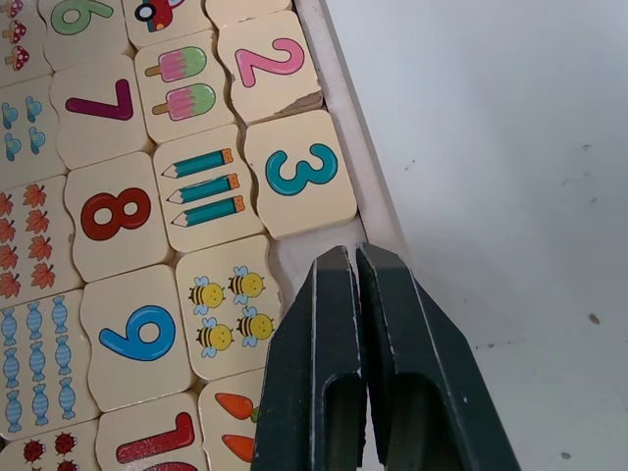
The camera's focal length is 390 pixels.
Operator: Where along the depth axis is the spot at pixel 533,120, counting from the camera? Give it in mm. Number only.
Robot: 118
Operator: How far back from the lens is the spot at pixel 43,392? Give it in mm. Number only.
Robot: 105
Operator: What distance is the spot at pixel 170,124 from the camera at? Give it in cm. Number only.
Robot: 12
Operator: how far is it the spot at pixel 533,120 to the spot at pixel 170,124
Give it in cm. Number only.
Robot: 11
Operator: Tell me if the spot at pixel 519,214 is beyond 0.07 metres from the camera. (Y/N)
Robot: Y.
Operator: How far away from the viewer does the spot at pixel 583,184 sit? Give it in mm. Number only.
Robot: 113
